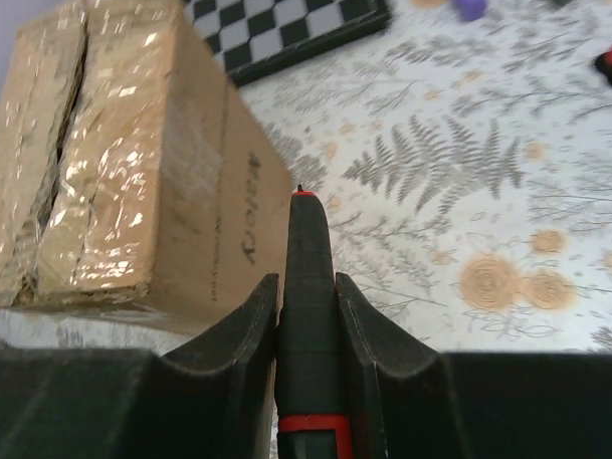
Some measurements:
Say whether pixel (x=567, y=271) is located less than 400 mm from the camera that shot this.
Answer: yes
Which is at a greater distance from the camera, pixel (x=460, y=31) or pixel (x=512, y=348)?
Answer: pixel (x=460, y=31)
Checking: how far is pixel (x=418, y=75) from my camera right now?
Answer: about 392 mm
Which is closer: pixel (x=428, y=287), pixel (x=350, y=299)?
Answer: pixel (x=350, y=299)
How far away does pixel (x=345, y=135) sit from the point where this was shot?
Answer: about 400 mm
